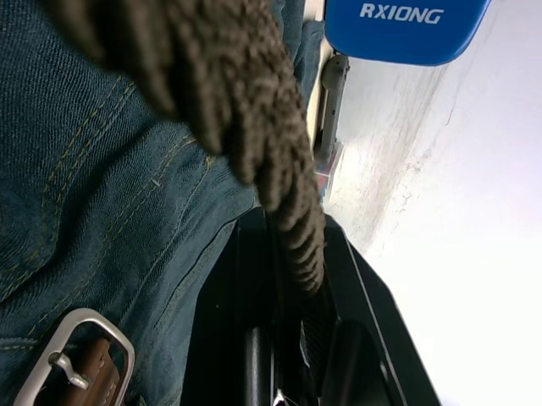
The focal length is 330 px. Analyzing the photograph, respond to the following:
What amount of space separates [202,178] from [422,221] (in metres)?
0.746

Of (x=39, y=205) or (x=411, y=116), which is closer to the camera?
(x=39, y=205)

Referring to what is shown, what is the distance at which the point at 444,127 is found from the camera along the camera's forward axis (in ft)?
2.109

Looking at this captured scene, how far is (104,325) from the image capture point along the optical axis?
11.4 cm

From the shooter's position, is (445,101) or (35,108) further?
(445,101)

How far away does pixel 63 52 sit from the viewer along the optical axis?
0.084 metres

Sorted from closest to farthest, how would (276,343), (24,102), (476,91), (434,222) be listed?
(276,343) < (24,102) < (476,91) < (434,222)

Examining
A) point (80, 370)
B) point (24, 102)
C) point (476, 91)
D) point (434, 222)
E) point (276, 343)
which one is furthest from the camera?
point (434, 222)

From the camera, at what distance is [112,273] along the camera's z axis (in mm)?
120

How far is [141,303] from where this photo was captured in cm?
13.7

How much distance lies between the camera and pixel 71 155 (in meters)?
0.095

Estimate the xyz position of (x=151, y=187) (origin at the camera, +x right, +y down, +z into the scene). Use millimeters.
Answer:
(-46, -6, 127)

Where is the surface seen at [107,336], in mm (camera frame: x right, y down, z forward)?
(-58, 48, 117)

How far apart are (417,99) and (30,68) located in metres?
0.659

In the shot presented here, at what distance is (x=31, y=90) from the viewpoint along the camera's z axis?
80 millimetres

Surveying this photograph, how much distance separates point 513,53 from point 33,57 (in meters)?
0.658

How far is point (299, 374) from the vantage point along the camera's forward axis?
65 millimetres

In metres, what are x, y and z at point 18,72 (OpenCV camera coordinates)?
(-0.058, -0.030, 0.076)

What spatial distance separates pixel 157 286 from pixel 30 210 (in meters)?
0.071

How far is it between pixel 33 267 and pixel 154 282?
0.193ft

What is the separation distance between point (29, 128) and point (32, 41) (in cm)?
2.0

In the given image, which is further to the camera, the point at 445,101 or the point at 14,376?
the point at 445,101

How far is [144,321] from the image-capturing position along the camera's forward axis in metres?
0.143
